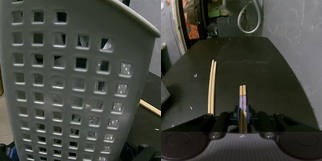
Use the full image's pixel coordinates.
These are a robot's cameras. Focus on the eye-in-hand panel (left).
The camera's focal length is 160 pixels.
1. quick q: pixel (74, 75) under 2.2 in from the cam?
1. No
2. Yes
1.
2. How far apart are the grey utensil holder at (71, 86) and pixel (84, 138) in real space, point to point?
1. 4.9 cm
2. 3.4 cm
2.
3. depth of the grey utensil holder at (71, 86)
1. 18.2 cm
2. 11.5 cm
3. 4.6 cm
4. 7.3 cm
4.
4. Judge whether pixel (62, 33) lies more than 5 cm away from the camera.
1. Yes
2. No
1.
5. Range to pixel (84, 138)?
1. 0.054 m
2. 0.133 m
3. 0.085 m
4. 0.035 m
3.
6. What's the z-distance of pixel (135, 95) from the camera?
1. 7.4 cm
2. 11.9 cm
1.
